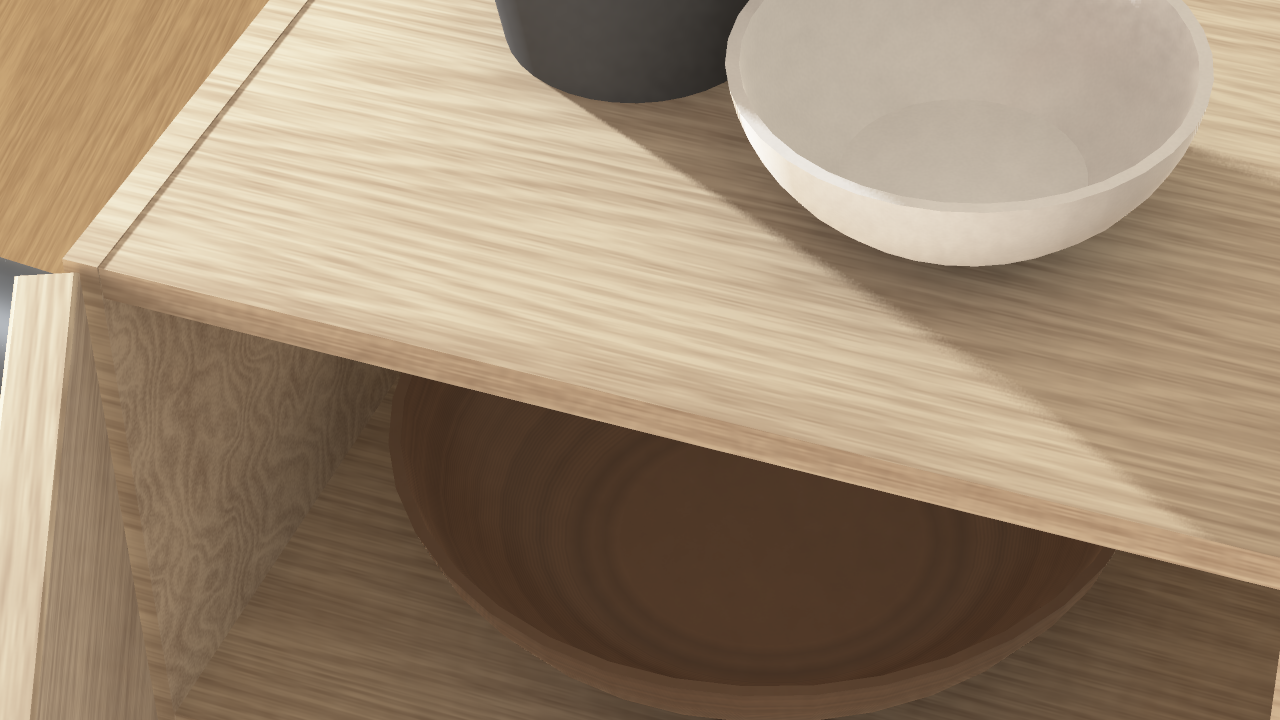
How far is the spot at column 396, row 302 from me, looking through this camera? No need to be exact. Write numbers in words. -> Seventy-three centimetres
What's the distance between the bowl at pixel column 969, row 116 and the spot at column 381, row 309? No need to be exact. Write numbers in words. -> Fourteen centimetres
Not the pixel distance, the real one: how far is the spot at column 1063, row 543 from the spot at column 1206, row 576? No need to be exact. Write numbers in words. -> Four centimetres
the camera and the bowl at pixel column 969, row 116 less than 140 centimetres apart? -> Yes
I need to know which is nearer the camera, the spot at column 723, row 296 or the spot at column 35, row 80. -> The spot at column 723, row 296
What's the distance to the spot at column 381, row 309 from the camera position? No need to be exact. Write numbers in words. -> Seventy-three centimetres
